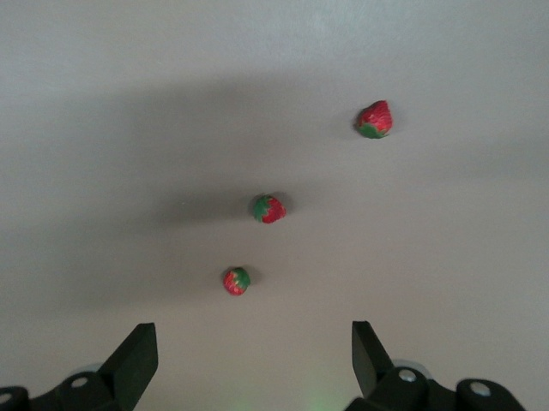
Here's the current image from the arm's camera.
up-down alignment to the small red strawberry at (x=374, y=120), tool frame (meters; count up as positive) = 0.12
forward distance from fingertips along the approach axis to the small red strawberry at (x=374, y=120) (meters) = 0.17
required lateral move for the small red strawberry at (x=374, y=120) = right
